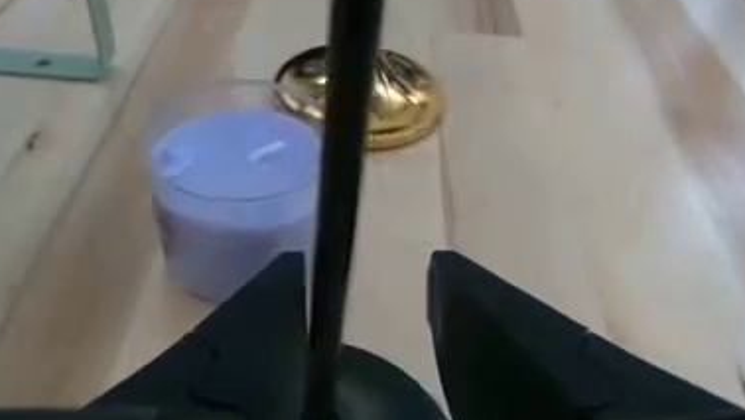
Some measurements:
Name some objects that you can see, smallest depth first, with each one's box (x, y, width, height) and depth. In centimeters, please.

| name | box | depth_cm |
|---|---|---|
| purple candle | [150, 106, 169, 196] | 17.1 |
| gold metal base | [276, 45, 169, 105] | 25.2 |

